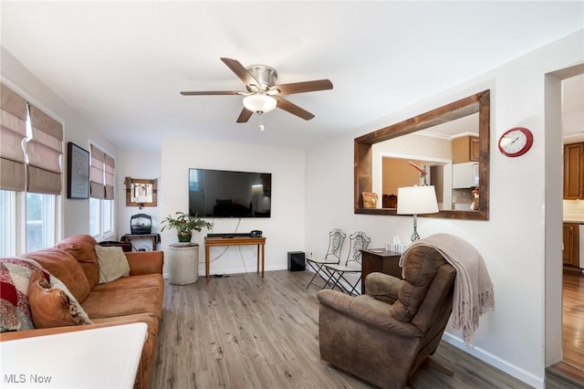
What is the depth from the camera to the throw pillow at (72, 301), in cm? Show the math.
Edge pixels: (49, 273), (86, 324)
Real span parallel to the image plane ≈ 34.4 cm
Apparent span = √((86 - 49)² + (324 - 273)²) = 63 px
Focal length ≈ 270 px
Depth = focal length × real span / apparent span = 270 × 34.4 / 63 = 147.4 cm
